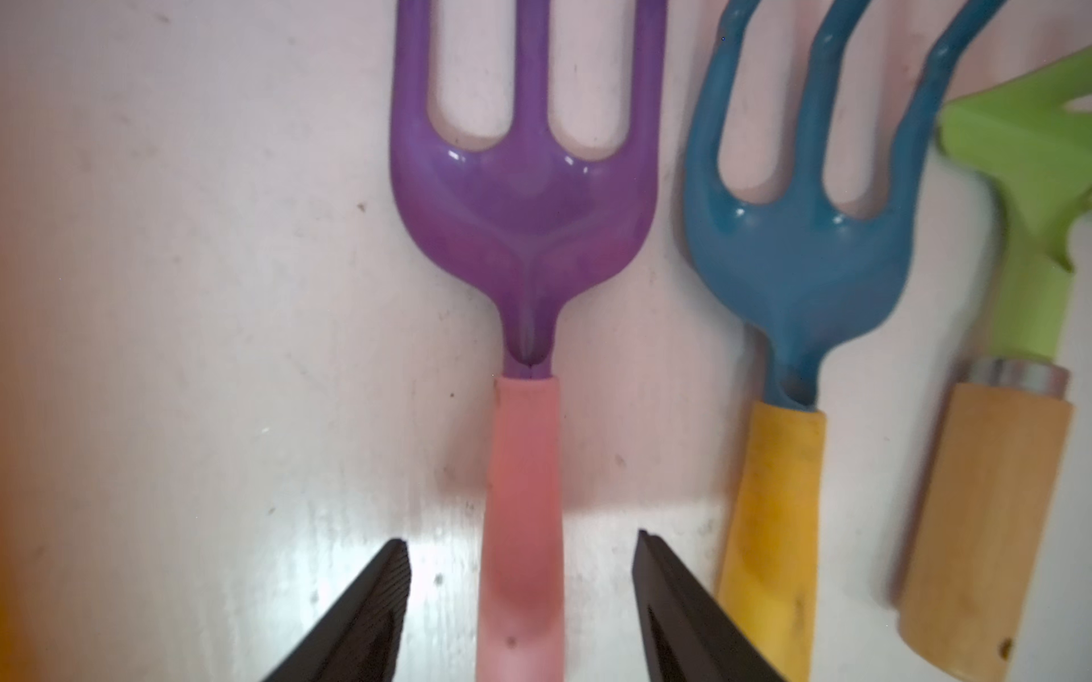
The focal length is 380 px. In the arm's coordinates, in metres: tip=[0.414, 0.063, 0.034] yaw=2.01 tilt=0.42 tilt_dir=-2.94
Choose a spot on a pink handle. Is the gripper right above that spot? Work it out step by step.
Pink handle: at (525, 500)
Where the gripper would land: (532, 558)
Gap right in the image ≈ -0.002 m
Gap up in the image ≈ 0.014 m
Image right, in the arm's axes = (cos(yaw), sin(yaw)) = (cos(2.01), sin(2.01)) = (-0.425, 0.905)
Image up, in the arm's axes = (-sin(yaw), cos(yaw)) = (-0.905, -0.425)
Move = gap right × image right + gap up × image up = -0.002 × (-0.425, 0.905) + 0.014 × (-0.905, -0.425) = (-0.012, -0.008) m
Target = tip + move = (0.414, 0.063) + (-0.012, -0.008) = (0.402, 0.055) m
Length of the move = √((-0.012)² + (-0.008)²) = 0.014 m
Lined up (within 0.02 m)? 0.014 < 0.02, so yes
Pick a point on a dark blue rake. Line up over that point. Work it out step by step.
Dark blue rake: at (791, 254)
Where the gripper would land: (532, 558)
Gap right in the image ≈ 0.076 m
Gap up in the image ≈ 0.073 m
Image right, in the arm's axes = (cos(yaw), sin(yaw)) = (cos(2.01), sin(2.01)) = (-0.425, 0.905)
Image up, in the arm's axes = (-sin(yaw), cos(yaw)) = (-0.905, -0.425)
Move = gap right × image right + gap up × image up = 0.076 × (-0.425, 0.905) + 0.073 × (-0.905, -0.425) = (-0.098, 0.038) m
Target = tip + move = (0.414, 0.063) + (-0.098, 0.038) = (0.316, 0.101) m
Length of the move = √((-0.098)² + 0.038²) = 0.105 m
Lined up already (within 0.02 m)? 0.105 ≥ 0.02, so no
